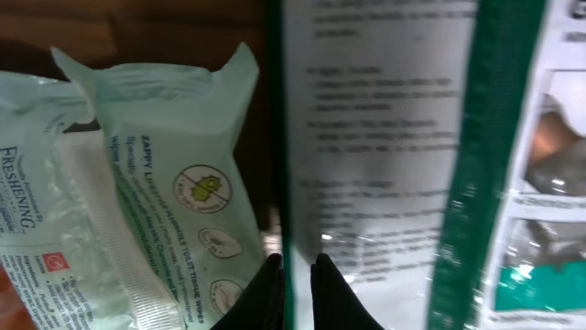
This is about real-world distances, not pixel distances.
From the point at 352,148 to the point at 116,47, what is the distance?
0.074 metres

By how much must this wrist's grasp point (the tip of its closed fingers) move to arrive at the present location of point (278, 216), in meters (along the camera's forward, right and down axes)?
(0.003, -0.004, -0.017)

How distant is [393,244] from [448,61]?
57 millimetres

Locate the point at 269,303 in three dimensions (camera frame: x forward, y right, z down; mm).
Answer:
(65, -6, 30)

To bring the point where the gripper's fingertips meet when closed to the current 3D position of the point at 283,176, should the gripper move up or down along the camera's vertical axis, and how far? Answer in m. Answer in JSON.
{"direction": "up", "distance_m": 0.030}

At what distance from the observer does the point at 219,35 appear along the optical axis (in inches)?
3.39

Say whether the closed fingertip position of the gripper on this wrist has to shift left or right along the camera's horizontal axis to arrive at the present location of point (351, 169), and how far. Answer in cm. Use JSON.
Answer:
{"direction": "right", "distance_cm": 1.8}

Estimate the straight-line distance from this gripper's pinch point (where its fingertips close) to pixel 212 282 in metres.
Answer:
0.027

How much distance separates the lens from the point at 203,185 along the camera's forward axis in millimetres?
89

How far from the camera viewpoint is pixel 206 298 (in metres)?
0.099

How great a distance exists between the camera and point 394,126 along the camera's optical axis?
86mm

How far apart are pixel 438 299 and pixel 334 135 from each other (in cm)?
7.2

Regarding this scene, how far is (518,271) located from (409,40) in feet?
0.293

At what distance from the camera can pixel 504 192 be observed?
93 millimetres

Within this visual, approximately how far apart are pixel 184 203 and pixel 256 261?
0.097ft

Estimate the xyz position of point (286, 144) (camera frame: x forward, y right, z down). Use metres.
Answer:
(0.089, -0.003, -0.006)

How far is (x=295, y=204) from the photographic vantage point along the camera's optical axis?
9.4cm

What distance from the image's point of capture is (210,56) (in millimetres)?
87

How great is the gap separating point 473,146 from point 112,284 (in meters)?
0.120

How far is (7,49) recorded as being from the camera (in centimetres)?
8.2

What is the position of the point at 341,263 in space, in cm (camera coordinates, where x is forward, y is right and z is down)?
(9.8, 1.5, 3.2)

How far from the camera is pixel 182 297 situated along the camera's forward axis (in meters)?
0.098
